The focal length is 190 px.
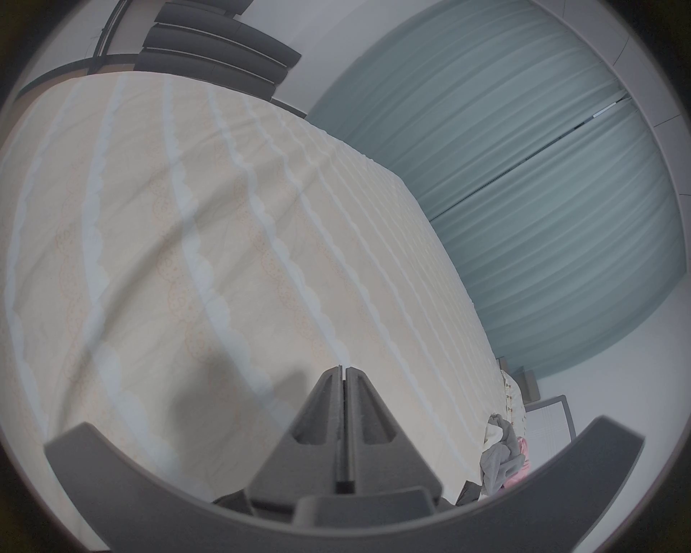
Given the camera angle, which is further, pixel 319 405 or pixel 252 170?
pixel 252 170

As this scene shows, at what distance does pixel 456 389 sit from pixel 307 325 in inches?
14.80

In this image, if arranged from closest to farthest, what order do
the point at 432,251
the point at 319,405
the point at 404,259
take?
the point at 319,405 → the point at 404,259 → the point at 432,251

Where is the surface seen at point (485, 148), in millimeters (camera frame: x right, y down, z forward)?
(999, -906, 960)

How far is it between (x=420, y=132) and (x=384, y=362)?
5.424ft

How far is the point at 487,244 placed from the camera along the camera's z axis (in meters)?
1.125

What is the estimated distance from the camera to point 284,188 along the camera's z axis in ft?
0.728

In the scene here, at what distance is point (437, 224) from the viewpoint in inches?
50.32

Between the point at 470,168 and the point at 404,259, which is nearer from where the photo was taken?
the point at 404,259

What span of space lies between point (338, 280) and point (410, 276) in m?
0.223

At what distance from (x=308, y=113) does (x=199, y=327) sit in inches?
99.44

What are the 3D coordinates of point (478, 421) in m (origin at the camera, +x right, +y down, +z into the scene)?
(0.361, 0.393, 0.355)

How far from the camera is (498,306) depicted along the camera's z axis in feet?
3.831

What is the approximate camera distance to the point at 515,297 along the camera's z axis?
3.565 feet

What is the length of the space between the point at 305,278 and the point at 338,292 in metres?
0.043

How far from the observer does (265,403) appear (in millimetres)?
106

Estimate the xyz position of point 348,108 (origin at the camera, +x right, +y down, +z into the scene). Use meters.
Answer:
(0.041, -1.648, 1.442)

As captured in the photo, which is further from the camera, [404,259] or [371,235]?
[404,259]

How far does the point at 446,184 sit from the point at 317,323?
1454 mm

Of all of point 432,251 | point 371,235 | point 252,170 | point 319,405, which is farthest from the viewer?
point 432,251

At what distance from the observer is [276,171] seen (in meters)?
0.224

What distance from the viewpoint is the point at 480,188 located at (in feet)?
3.481

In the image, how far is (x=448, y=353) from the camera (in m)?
0.371
